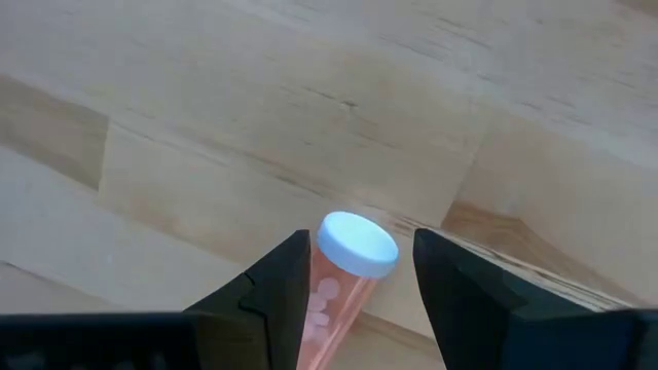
### Could you tell me how far to the left or right the white cap at pixel (357, 244) is from the fingers? Reply in plain English.
The left/right displacement of the white cap at pixel (357, 244) relative to the tool tip is 3 mm to the left.

### how much to nudge the hand left or right for the pink medicine bottle at pixel (344, 278)
Reply in plain English.
I need to move sideways to line up with the pink medicine bottle at pixel (344, 278), and the move is 7 mm to the left.

### Range to the white cap at pixel (357, 244)? Reply in plain English.
Seen from the camera, the white cap at pixel (357, 244) lies at a depth of 110 mm.

